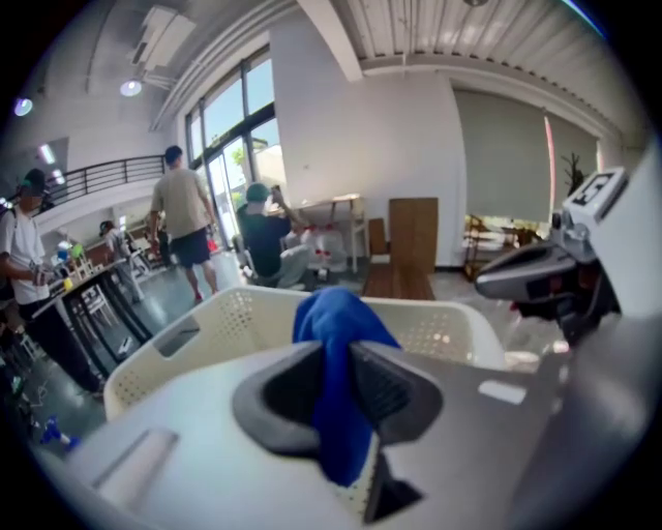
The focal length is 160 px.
Q1. The surface at (x=374, y=293) or the towel at (x=337, y=341), farther from camera? Reply in plain English.
A1. The farther one is the surface at (x=374, y=293).

Q2. Quick one: the surface at (x=204, y=306) nearer the lens than the surface at (x=393, y=157)? True or false?
A2. true

Q3. I'd like to know which is nearer the camera: the surface at (x=258, y=253) or the surface at (x=455, y=354). Reply in plain English.
A3. Closer: the surface at (x=455, y=354)

Q4. Camera distance of the surface at (x=372, y=180)? Reply in plain English.
A4. Its depth is about 1.742 meters.

